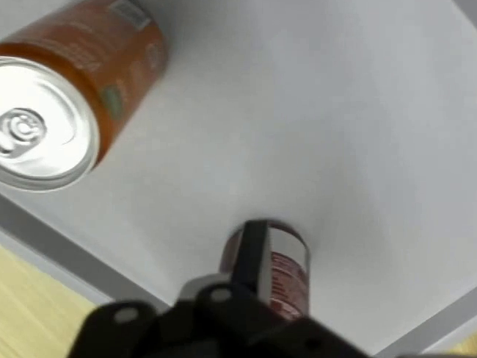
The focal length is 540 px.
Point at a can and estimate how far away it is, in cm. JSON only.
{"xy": [46, 91], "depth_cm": 18.6}
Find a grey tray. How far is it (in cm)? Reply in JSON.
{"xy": [365, 109], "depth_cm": 30.2}
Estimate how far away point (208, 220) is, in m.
0.339
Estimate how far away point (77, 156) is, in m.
0.200
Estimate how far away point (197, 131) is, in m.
0.308
